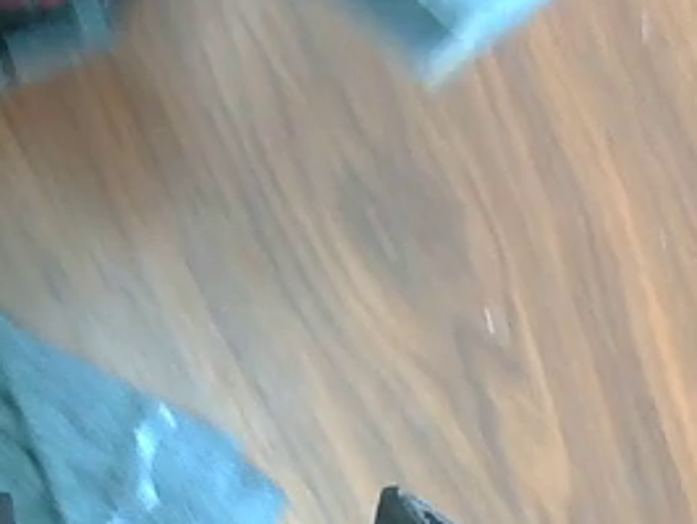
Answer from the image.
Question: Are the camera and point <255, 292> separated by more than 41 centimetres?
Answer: No.

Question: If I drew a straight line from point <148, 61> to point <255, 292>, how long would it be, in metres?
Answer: They're about 0.063 metres apart.

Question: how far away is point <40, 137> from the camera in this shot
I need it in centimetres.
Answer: I'd estimate 24.6 centimetres.

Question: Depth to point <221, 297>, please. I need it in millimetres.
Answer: Close to 258 millimetres.

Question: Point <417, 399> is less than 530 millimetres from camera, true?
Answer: Yes.

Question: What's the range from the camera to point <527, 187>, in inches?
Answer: Around 11.5 inches.

